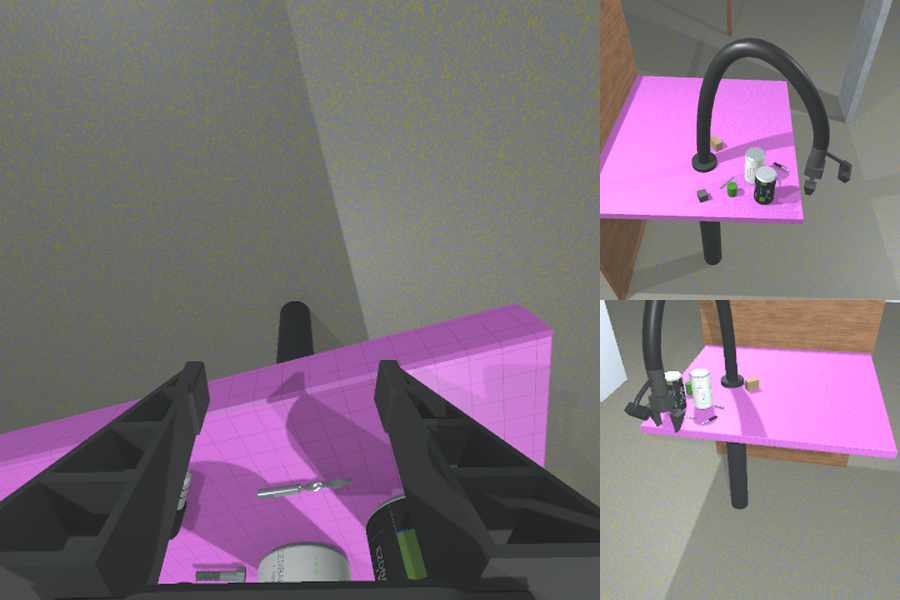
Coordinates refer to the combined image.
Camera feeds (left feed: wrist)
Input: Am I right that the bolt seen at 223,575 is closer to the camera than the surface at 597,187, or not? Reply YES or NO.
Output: YES
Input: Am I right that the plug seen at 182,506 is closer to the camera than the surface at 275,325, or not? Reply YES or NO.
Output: YES
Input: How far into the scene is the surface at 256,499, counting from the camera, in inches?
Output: The depth of the surface at 256,499 is 7.7 in.
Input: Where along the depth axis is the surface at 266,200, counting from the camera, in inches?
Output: Relative to the camera, the surface at 266,200 sits at a depth of 31.3 in.
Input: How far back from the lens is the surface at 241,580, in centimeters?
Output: The surface at 241,580 lies at roughly 22.5 cm from the camera.
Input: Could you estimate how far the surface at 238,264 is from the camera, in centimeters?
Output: The surface at 238,264 sits 87.0 cm from the camera.
